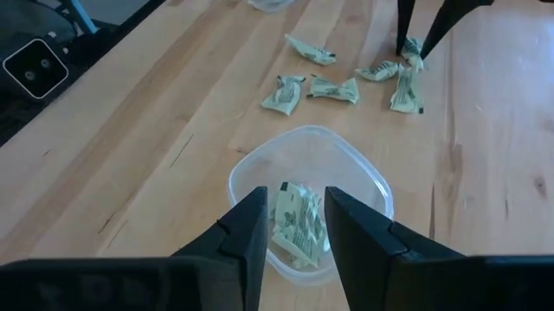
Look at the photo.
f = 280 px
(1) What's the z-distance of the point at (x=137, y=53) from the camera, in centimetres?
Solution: Depth: 31.6 cm.
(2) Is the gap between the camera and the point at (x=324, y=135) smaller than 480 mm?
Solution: yep
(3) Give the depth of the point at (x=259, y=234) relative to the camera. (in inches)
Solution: That's 3.3 in.
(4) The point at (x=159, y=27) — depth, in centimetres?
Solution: Roughly 34.5 cm from the viewpoint.
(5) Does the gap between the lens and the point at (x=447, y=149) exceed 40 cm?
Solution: nope
